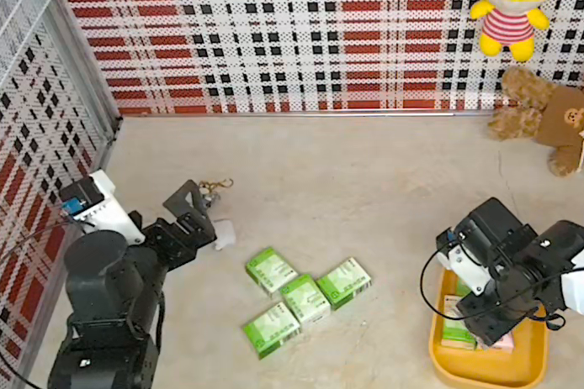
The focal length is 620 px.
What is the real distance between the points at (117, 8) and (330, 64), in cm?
39.4
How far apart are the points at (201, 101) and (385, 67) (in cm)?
38.5
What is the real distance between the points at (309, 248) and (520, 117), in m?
0.455
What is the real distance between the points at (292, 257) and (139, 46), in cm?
50.3
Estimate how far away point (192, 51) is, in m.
1.171
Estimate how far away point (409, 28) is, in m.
1.138
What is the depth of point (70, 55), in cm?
110.2
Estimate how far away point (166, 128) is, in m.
1.268
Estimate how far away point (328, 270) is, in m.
0.995
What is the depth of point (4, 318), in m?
0.938
